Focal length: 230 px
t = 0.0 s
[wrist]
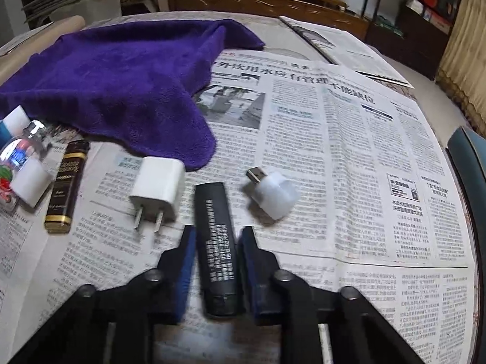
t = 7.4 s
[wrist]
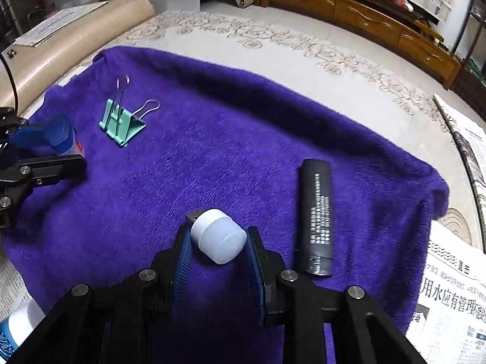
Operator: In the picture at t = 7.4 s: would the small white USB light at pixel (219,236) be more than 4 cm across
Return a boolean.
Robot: False
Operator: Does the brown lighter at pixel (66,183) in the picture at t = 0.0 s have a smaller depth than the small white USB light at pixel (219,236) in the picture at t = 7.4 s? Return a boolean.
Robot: False
